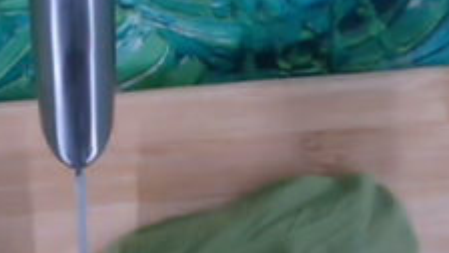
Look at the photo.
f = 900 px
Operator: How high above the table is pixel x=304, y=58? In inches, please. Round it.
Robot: approx. 0 in
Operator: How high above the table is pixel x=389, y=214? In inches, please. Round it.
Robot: approx. 1 in
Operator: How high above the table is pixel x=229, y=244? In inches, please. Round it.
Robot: approx. 1 in
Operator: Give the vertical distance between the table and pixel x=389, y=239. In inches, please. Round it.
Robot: approx. 1 in
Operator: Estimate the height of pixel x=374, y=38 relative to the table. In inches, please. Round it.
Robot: approx. 0 in
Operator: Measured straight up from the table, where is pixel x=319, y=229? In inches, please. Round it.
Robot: approx. 1 in
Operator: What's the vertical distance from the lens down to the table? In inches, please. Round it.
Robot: approx. 13 in
